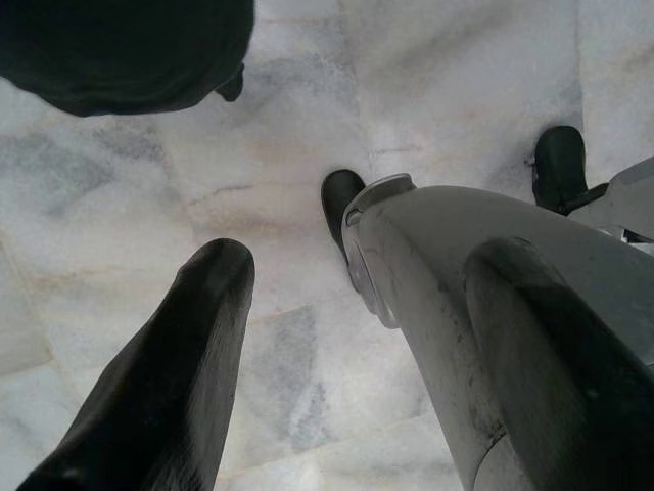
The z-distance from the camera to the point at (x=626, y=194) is 45 centimeters.
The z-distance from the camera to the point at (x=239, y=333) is 9 centimeters.
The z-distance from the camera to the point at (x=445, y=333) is 12 centimeters.
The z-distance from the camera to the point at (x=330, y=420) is 67 centimeters.
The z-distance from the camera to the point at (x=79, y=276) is 59 centimeters.
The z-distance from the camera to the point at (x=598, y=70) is 57 centimeters.
